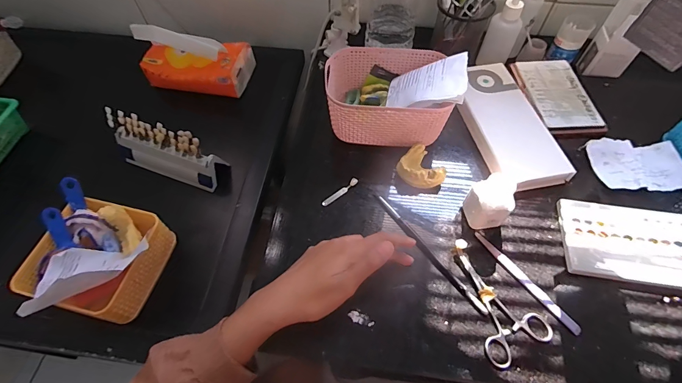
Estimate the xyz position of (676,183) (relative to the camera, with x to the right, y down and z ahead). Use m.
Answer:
(0.447, -0.011, 0.461)

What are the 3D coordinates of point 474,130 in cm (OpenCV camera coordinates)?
(19.0, -8.7, 49.3)

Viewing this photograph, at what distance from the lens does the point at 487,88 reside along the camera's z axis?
1.739 feet

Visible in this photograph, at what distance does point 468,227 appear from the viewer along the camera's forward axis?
431 millimetres

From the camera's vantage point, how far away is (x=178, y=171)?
552 millimetres

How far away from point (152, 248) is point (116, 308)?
0.079m

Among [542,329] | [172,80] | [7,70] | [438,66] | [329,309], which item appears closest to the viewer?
[329,309]

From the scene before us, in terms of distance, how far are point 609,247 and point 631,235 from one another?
0.040m

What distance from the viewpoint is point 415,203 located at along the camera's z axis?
45.1cm

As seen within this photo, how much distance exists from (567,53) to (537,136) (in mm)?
221

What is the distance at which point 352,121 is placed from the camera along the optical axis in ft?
1.480

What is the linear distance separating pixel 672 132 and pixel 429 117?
0.357 metres

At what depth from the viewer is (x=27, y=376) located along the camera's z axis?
1.122 metres

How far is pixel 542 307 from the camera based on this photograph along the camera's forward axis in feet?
1.235

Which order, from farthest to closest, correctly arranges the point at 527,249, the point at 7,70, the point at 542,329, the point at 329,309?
the point at 7,70 → the point at 527,249 → the point at 542,329 → the point at 329,309

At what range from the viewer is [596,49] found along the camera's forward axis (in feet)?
1.869

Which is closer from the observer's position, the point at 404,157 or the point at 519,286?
the point at 519,286

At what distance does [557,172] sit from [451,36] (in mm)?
286

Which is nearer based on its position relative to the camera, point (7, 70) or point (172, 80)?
point (172, 80)

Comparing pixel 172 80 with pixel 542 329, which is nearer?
pixel 542 329

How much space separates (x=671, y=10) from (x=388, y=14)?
0.442 metres

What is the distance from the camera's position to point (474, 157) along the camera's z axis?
49.0 centimetres

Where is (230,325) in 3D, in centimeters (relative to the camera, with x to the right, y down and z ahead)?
(-10.5, 12.7, 32.7)
